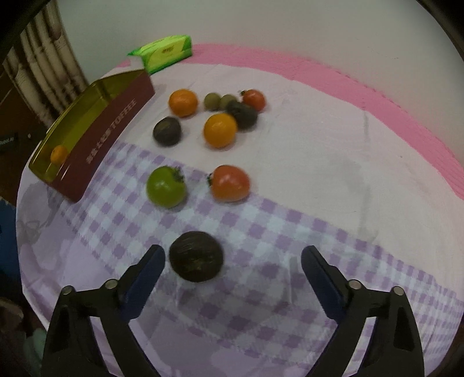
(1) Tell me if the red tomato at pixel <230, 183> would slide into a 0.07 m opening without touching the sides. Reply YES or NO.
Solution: YES
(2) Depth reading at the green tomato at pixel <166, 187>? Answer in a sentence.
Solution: In camera coordinates, the green tomato at pixel <166, 187> has a depth of 0.144 m.
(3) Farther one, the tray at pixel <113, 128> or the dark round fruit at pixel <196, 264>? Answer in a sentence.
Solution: Comparing the dark round fruit at pixel <196, 264> and the tray at pixel <113, 128>, the more distant object is the tray.
